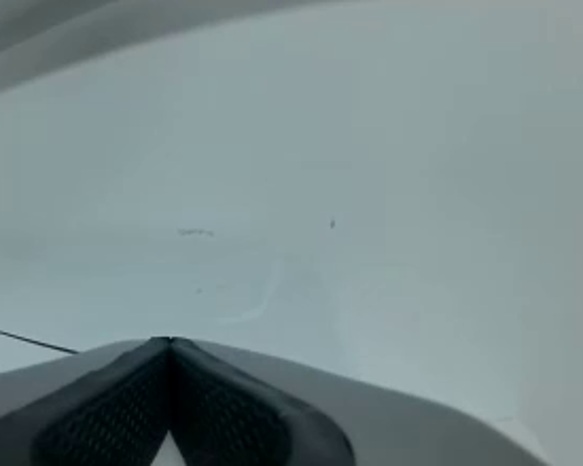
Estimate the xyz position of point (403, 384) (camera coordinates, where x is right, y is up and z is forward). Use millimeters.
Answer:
(148, -191, 415)

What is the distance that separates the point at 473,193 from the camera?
1.274ft

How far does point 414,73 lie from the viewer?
374 mm

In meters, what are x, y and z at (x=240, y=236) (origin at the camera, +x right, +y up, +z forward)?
(-0.063, -0.005, 0.406)

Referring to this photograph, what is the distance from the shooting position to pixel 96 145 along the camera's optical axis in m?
0.40

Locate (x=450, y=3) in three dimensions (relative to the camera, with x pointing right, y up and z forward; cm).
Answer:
(22.9, 28.1, 36.1)

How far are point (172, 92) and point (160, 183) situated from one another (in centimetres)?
13.0

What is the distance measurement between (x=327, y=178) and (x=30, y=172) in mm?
477

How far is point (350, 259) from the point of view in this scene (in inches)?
15.86

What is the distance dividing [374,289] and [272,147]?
0.692ft

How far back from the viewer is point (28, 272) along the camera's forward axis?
431mm

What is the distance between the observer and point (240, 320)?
0.42m

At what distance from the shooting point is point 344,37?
37.2cm

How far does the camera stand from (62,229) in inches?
16.46

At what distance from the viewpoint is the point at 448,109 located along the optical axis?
1.240ft

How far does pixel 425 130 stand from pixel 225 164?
0.813ft

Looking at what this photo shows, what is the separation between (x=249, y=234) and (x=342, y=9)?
31.5 cm

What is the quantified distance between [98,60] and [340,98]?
367 mm
